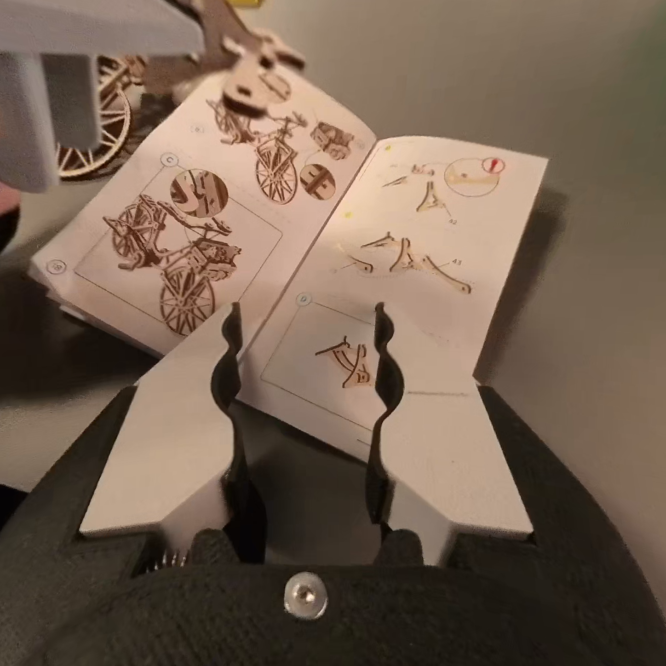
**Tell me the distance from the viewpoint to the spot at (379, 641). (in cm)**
4.6 centimetres.

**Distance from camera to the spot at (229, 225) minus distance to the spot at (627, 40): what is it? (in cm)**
-9.7 centimetres.

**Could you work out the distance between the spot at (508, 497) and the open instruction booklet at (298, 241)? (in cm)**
13.8 centimetres.

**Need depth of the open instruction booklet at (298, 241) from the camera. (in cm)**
17.5 centimetres.

